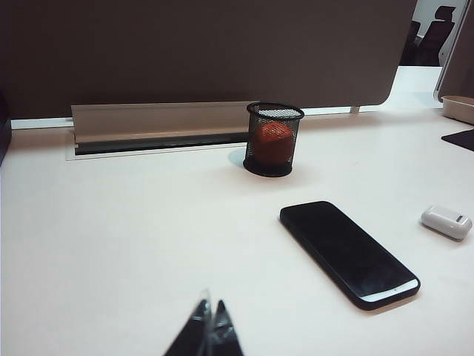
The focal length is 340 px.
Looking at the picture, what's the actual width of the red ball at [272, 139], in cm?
6.4 centimeters.
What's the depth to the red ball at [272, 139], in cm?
51.7 centimeters.
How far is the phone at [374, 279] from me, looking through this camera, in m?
0.330 meters.
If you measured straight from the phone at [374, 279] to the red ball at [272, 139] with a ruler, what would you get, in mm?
260 millimeters.
